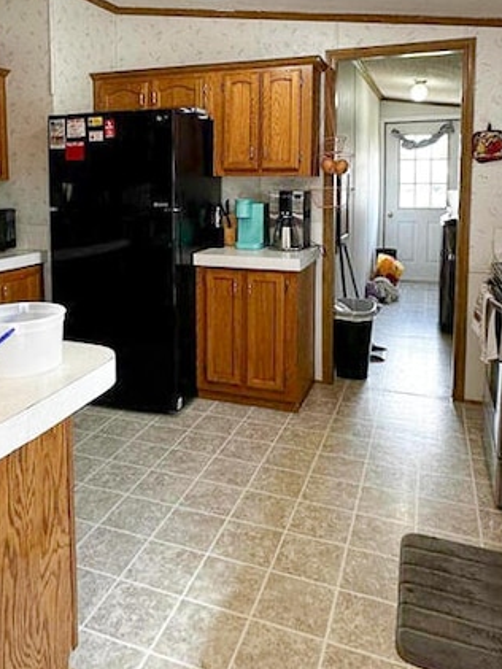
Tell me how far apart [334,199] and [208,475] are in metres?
2.02

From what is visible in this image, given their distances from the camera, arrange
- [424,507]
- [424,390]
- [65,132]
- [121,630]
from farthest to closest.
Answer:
[424,390]
[65,132]
[424,507]
[121,630]

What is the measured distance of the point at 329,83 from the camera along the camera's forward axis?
3.67 m

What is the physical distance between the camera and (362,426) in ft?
11.6

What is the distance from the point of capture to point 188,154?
329 centimetres

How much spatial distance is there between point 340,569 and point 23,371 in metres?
1.50

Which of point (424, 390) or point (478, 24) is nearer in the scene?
point (478, 24)

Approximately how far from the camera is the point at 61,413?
1300 millimetres

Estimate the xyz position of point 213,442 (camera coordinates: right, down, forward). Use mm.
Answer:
(-217, 546, 3271)

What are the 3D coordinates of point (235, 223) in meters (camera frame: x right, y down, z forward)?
(-0.11, -0.80, 3.93)

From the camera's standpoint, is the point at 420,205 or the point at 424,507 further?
the point at 420,205

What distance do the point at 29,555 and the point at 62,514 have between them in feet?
0.46

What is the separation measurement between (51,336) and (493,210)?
3091mm

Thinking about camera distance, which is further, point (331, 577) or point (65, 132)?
point (65, 132)

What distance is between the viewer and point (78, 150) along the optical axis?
3242mm

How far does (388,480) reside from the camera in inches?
117

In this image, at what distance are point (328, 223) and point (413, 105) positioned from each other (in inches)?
190

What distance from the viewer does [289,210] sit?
3.82 m

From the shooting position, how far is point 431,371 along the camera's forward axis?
452 centimetres

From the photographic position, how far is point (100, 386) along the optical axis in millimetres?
1433

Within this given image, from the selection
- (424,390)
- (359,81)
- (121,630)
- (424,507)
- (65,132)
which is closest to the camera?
(121,630)

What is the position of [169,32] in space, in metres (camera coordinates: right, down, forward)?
(-0.59, -2.20, 3.82)

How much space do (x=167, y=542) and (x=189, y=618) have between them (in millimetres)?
396
